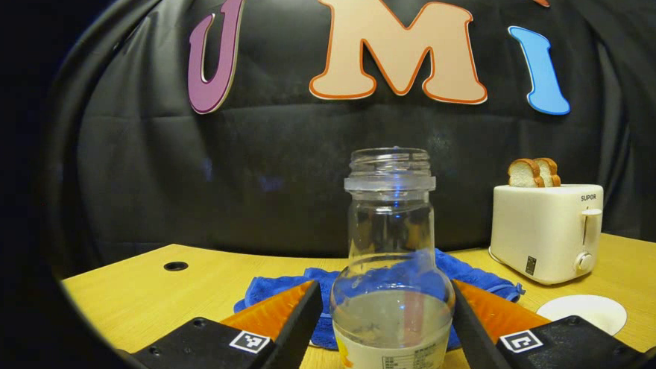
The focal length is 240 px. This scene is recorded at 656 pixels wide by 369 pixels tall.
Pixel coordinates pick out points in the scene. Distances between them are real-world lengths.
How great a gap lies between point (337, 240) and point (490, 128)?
39.9 cm

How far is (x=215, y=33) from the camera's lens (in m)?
0.390

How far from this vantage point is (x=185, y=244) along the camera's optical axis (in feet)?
1.673

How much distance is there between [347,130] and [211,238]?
0.408 meters

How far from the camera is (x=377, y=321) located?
88 mm

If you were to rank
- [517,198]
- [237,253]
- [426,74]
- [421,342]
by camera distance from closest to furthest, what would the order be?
[421,342], [517,198], [426,74], [237,253]

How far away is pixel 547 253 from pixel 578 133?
441 millimetres

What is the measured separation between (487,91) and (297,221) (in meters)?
0.489

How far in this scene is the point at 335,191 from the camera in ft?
1.443

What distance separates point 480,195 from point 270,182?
411mm

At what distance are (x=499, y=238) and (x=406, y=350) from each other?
0.375 metres

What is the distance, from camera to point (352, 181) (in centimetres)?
9.8

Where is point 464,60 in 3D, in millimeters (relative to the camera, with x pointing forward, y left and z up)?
(360, -258, 288)

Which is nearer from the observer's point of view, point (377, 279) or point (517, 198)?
point (377, 279)

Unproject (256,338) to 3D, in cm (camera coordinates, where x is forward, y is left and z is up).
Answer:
(7.5, 3.4, -6.9)

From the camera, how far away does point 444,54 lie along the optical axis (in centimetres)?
36.2

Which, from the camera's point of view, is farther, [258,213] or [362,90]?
[258,213]

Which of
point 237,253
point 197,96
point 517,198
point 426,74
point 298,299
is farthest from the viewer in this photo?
point 237,253

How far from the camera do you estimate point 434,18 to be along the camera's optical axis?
0.353m

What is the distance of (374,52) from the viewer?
377mm

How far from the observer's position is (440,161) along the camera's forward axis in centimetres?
39.8

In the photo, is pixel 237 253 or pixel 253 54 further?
pixel 237 253

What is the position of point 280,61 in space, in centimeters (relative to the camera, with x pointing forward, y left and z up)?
(40.9, 10.8, 26.9)
